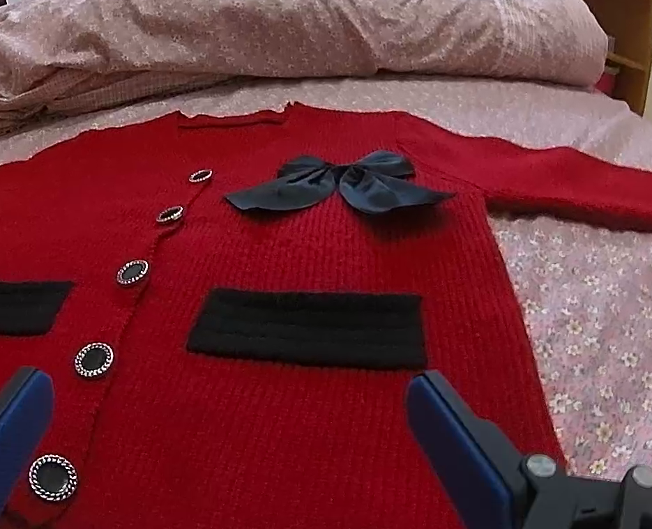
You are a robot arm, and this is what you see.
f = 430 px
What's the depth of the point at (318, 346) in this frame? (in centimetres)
20.5

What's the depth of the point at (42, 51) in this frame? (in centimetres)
48.4

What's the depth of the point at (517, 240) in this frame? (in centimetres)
28.8

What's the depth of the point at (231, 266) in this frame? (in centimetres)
25.1

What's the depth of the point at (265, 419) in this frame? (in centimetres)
17.4

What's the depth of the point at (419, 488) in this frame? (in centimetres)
15.1

